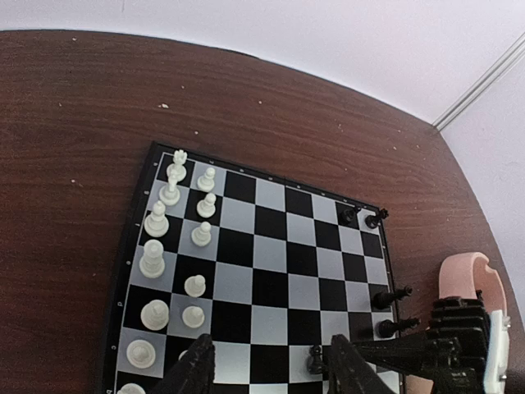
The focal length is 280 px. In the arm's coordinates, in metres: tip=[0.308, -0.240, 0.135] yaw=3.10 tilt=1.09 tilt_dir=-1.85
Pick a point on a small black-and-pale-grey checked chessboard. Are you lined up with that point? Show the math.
Small black-and-pale-grey checked chessboard: pixel (292, 275)
Where the gripper would land if lowered vertically: (205, 359)
Gap right in the picture ~ 0.067 m
Gap up in the picture ~ 0.077 m
Picture right, in the arm's axes = (cos(yaw), sin(yaw)) = (cos(3.10), sin(3.10)) = (-0.999, 0.042)
Picture up, in the arm's axes = (-sin(yaw), cos(yaw)) = (-0.042, -0.999)
Move = gap right * picture right + gap up * picture up = 0.067 * (-0.999, 0.042) + 0.077 * (-0.042, -0.999) = (-0.070, -0.074) m
Goal = tip + move = (0.308, -0.240) + (-0.070, -0.074) = (0.238, -0.314) m
Length of the move = sqrt((-0.070)**2 + (-0.074)**2) = 0.102 m
Lined up (within 0.02 m)? 0.102 >= 0.02, so no
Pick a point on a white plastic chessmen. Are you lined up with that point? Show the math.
White plastic chessmen: pixel (156, 223)
Where the gripper would land if lowered vertically: (205, 359)
Gap right in the picture ~ -0.055 m
Gap up in the picture ~ 0.092 m
Picture right, in the arm's axes = (cos(yaw), sin(yaw)) = (cos(3.10), sin(3.10)) = (-0.999, 0.042)
Picture up, in the arm's axes = (-sin(yaw), cos(yaw)) = (-0.042, -0.999)
Move = gap right * picture right + gap up * picture up = -0.055 * (-0.999, 0.042) + 0.092 * (-0.042, -0.999) = (0.051, -0.094) m
Goal = tip + move = (0.308, -0.240) + (0.051, -0.094) = (0.359, -0.334) m
Length of the move = sqrt(0.051**2 + (-0.094)**2) = 0.107 m
Lined up (within 0.02 m)? 0.107 >= 0.02, so no
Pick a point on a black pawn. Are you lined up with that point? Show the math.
Black pawn: pixel (372, 221)
Where the gripper would land if lowered vertically: (205, 359)
Gap right in the picture ~ 0.173 m
Gap up in the picture ~ 0.154 m
Picture right, in the arm's axes = (cos(yaw), sin(yaw)) = (cos(3.10), sin(3.10)) = (-0.999, 0.042)
Picture up, in the arm's axes = (-sin(yaw), cos(yaw)) = (-0.042, -0.999)
Move = gap right * picture right + gap up * picture up = 0.173 * (-0.999, 0.042) + 0.154 * (-0.042, -0.999) = (-0.179, -0.147) m
Goal = tip + move = (0.308, -0.240) + (-0.179, -0.147) = (0.129, -0.387) m
Length of the move = sqrt((-0.179)**2 + (-0.147)**2) = 0.232 m
Lined up (within 0.02 m)? 0.232 >= 0.02, so no
